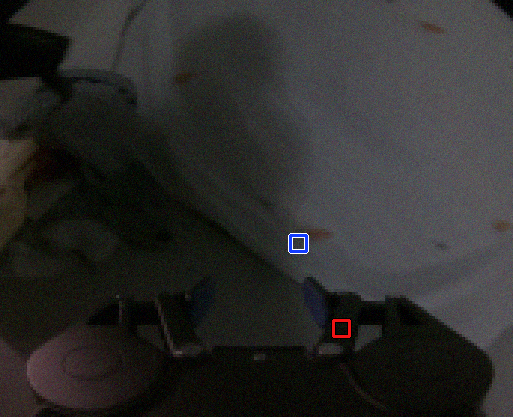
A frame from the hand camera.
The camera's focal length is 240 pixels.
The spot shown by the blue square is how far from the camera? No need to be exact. 511 mm
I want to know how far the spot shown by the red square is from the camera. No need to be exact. 66 mm
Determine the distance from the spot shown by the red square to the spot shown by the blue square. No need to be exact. 449 mm
